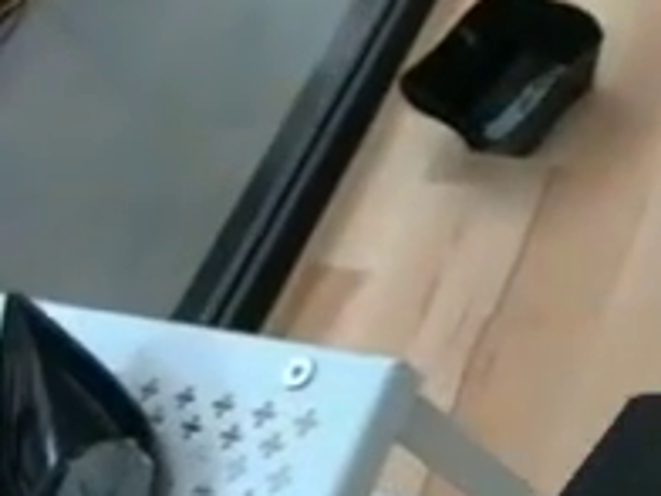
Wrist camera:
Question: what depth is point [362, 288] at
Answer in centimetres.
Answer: Point [362, 288] sits about 54.2 cm away.

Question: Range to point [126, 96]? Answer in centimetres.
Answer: Point [126, 96] sits about 259.9 cm away.

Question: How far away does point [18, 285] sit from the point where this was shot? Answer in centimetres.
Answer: The camera is 239.7 cm from point [18, 285].

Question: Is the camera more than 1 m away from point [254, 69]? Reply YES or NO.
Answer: YES

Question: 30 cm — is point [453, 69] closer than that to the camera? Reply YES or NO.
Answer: NO

